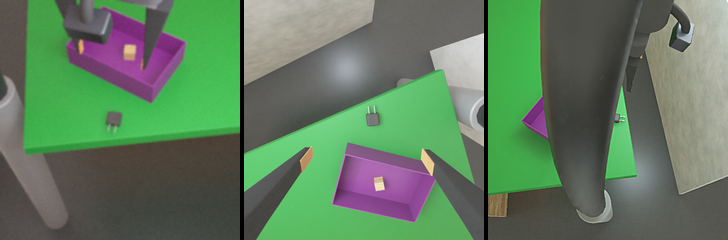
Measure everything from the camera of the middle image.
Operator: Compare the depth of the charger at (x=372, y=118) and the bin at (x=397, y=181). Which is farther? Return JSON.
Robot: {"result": "bin"}
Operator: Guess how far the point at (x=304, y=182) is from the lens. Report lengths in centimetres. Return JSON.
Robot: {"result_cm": 40.6}
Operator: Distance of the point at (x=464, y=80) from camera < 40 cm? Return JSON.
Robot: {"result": false}
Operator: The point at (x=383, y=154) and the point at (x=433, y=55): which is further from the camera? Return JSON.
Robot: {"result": "point at (x=433, y=55)"}
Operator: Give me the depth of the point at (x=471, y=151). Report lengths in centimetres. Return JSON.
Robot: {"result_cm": 124.2}
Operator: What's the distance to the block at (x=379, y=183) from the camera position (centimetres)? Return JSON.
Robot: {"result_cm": 37.5}
